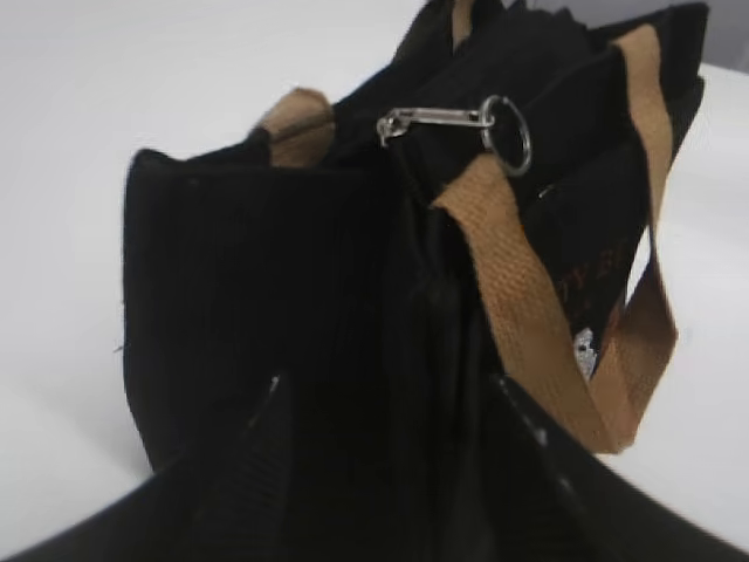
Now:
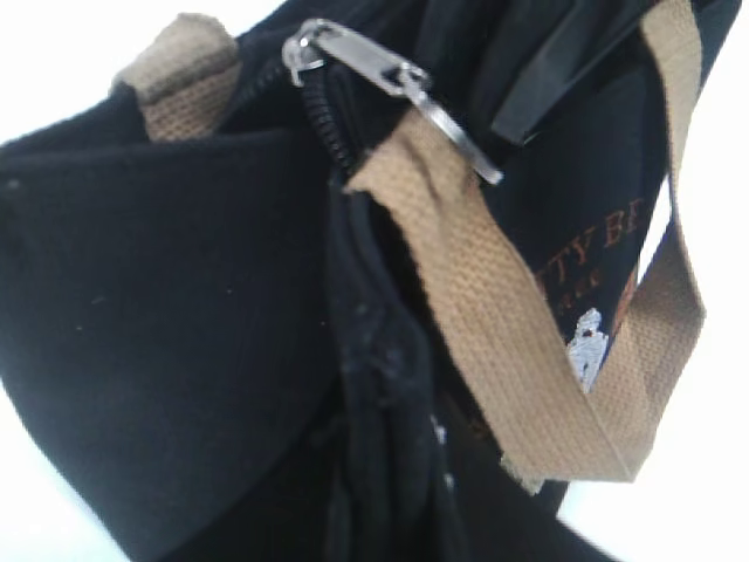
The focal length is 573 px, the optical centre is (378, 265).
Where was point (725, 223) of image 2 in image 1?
[701, 266]
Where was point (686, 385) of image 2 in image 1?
[661, 397]
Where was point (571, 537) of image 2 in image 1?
on the gripper
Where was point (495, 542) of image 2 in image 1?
on the gripper
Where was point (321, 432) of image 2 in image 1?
on the gripper
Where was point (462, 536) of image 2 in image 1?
on the gripper
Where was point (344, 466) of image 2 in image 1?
on the gripper
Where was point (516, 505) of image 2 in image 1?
on the gripper
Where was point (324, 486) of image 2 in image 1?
on the gripper
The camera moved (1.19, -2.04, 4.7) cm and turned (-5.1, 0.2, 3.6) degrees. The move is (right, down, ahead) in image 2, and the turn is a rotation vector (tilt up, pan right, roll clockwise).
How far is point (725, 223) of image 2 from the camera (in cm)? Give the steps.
Match in image 1: (701, 266)
Lens distortion: small
With the camera's turn undone = (701, 266) rotated by (5.1, -0.2, -3.6) degrees = (698, 195)
Parallax in y = 195 - 223 = -28 px
Pixels from centre = 195 - 265 = -70 px
Depth = (focal length · move down - pixels from centre · move ahead) / parallax = (573 · (-2.04) - (-70) · 4.7) / (-28) = (-1168.92 - (-329)) / (-28) = -839.92 / (-28) = 30.0 cm
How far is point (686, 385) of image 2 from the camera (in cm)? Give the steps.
Match in image 1: (661, 397)
Lens distortion: small
With the camera's turn undone = (661, 397) rotated by (5.1, -0.2, -3.6) degrees = (660, 327)
Parallax in y = 327 - 385 = -58 px
Pixels from centre = 327 - 265 = 62 px
Depth = (focal length · move down - pixels from centre · move ahead) / parallax = (573 · (-2.04) - 62 · 4.7) / (-58) = (-1168.92 - 291.4) / (-58) = -1460.32 / (-58) = 25.2 cm
